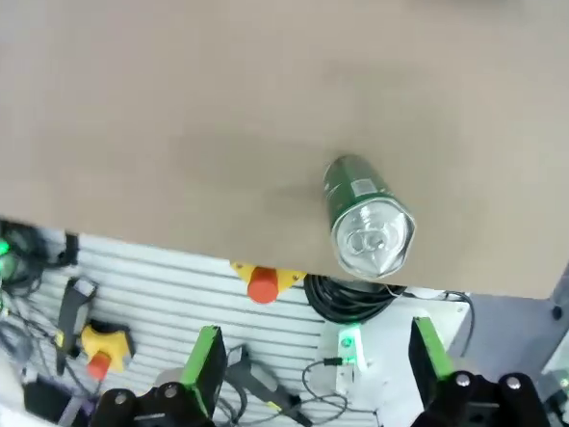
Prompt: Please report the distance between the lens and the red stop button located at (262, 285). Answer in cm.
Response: 36.5 centimeters.

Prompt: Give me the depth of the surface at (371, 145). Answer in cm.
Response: 30.3 centimeters.

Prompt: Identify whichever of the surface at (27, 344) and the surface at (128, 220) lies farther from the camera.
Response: The surface at (27, 344).

